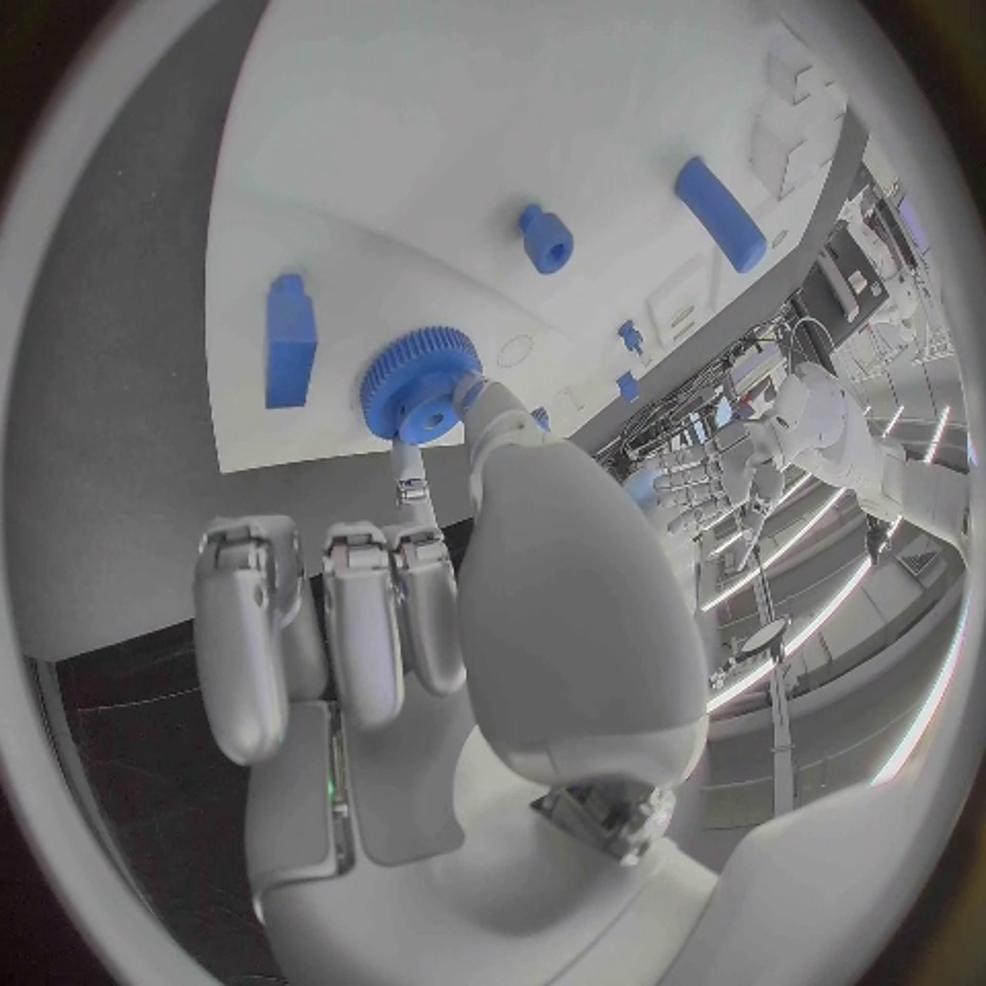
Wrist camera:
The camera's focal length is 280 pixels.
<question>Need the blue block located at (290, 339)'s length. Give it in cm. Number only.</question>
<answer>3.2</answer>
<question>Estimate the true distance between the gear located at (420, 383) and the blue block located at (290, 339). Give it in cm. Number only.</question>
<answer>6.3</answer>
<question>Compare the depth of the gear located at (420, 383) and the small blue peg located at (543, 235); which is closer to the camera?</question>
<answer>small blue peg</answer>
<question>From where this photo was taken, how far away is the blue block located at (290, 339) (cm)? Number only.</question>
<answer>5.2</answer>
